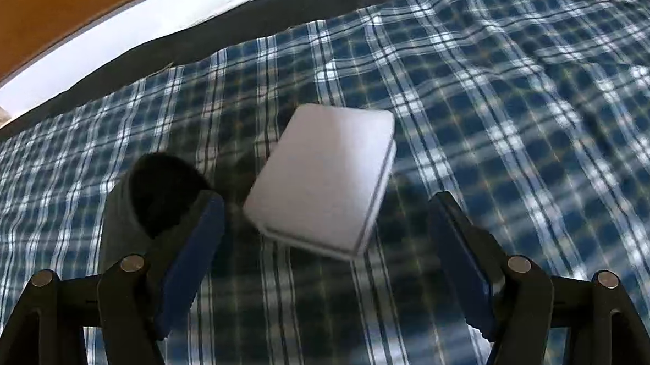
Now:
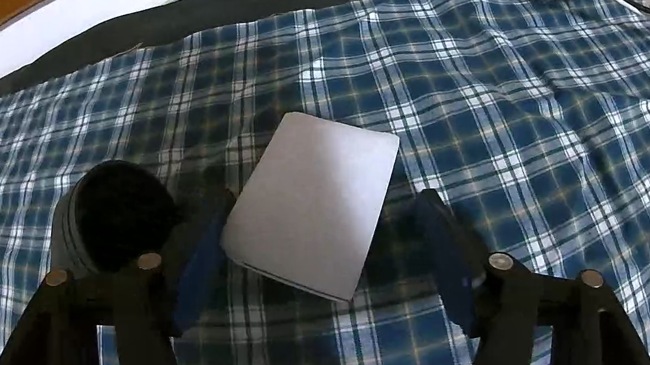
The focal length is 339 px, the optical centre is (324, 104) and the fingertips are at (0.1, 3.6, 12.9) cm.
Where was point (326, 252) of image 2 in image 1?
[336, 216]
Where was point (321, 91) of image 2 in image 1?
[334, 88]
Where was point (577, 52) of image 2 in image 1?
[567, 31]
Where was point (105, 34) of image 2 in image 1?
[137, 58]
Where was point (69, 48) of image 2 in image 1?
[104, 73]
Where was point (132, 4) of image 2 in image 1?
[160, 29]
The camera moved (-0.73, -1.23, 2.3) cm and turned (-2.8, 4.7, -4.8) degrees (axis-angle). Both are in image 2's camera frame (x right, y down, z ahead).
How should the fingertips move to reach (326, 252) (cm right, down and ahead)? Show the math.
Match in image 1: (336, 216)
Lens distortion: too large to triangulate
Estimated depth ≈ 9.5 cm
Right of the camera ≈ 0.0 cm
Down from the camera ≈ 4.4 cm
Offset = (right, down, depth) - fingertips = (0.0, 4.4, 9.5) - (0.1, 3.6, 12.9) = (-0.1, 0.8, -3.4) cm
Between the fingers? maybe
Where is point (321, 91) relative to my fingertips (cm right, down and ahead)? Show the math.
Match in image 1: (334, 88)
Lens distortion: small
Corrected for the turn = (334, 88) rotated by (2.8, -4.7, 4.8) degrees = (308, 71)
Parallax in y = 71 - 91 = -20 px
Pixels from centre = 71 - 104 = -33 px
Depth = (focal length * move down - pixels from centre * move ahead) / parallax = (339 * (-1.23) - (-33) * 2.3) / (-20) = (-416.97 - (-75.9)) / (-20) = -341.07 / (-20) = 17.1 cm
Right of the camera = (x - centre x) * depth / focal length = (321 - 324) * 17.1 / 339 = -0.2 cm
Down from the camera = (y - centre y) * depth / focal length = (91 - 104) * 17.1 / 339 = -0.7 cm
Offset = (right, down, depth) - fingertips = (-0.2, -0.7, 17.1) - (0.1, 3.6, 12.9) = (-0.3, -4.3, 4.2) cm
Between the fingers? no
